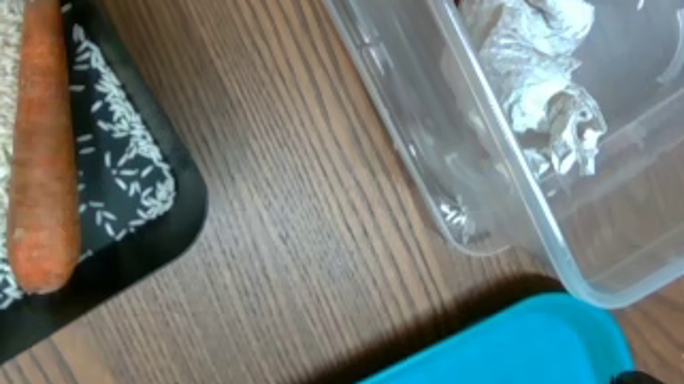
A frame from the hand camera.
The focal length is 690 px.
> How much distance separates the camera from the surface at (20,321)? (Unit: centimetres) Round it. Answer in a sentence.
The surface at (20,321) is at a depth of 28 centimetres.
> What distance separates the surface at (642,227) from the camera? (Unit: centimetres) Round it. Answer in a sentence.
Relative to the camera, the surface at (642,227) sits at a depth of 29 centimetres.
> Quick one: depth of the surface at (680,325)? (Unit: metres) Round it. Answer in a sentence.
The estimated depth of the surface at (680,325) from the camera is 0.40 metres.
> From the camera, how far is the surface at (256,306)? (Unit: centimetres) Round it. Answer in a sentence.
Seen from the camera, the surface at (256,306) lies at a depth of 32 centimetres.
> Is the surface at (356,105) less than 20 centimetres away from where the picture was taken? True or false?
False.
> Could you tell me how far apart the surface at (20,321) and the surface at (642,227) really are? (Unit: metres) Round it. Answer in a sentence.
From the surface at (20,321) to the surface at (642,227) it is 0.26 metres.
